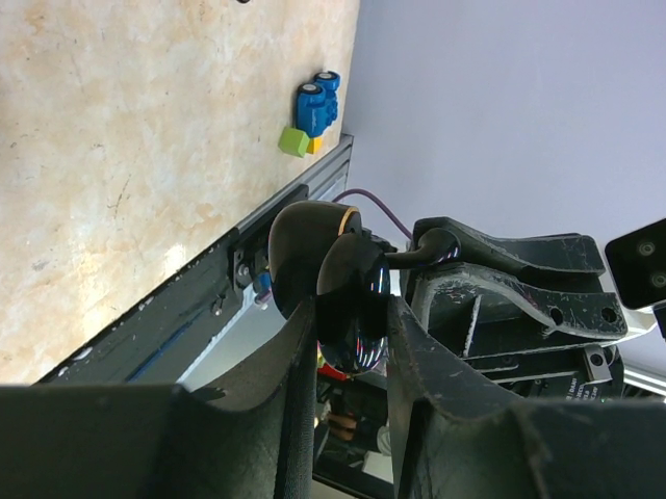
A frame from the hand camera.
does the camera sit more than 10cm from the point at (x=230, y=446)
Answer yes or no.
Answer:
No.
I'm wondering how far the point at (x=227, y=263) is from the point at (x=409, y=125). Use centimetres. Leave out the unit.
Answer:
42.8
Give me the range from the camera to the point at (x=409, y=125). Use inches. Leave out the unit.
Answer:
29.9
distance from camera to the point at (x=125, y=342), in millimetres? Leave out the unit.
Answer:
363
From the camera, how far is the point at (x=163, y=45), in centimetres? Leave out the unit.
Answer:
30.6
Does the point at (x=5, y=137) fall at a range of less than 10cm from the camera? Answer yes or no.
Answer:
No.
